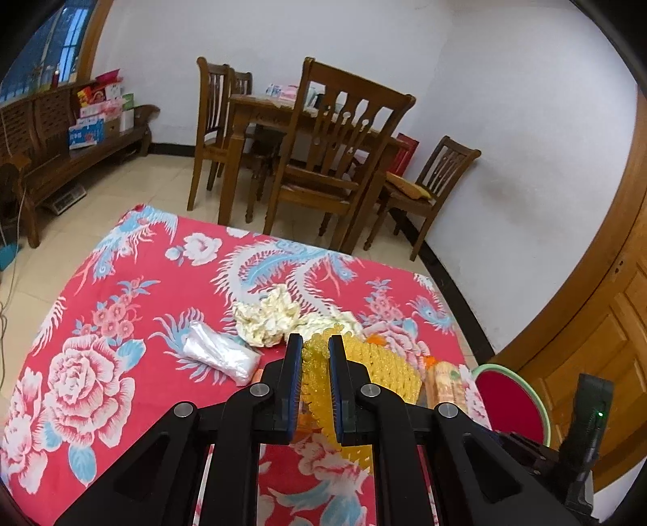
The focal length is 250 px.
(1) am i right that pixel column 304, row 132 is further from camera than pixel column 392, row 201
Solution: no
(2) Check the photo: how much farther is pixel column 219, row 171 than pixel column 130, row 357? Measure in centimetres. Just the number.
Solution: 166.5
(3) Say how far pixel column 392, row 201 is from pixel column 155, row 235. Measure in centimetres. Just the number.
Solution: 132.8
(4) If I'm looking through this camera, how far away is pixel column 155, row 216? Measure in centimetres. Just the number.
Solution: 34.9
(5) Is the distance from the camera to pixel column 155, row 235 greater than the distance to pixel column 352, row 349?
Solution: yes
